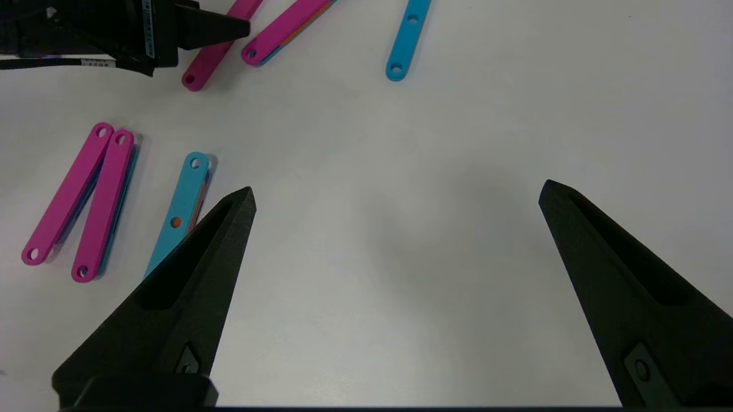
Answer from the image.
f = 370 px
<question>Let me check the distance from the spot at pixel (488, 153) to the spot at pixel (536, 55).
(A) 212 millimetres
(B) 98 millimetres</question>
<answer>(B)</answer>
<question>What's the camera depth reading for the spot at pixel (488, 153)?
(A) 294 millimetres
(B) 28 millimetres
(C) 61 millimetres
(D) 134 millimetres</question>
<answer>(A)</answer>
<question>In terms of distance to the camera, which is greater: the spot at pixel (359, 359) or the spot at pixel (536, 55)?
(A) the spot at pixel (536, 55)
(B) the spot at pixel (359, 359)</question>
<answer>(A)</answer>
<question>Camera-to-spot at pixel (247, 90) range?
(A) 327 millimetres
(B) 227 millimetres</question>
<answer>(A)</answer>
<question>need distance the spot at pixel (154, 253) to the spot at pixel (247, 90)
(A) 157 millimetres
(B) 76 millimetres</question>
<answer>(A)</answer>
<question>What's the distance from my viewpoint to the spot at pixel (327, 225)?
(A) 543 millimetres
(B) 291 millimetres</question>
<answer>(B)</answer>
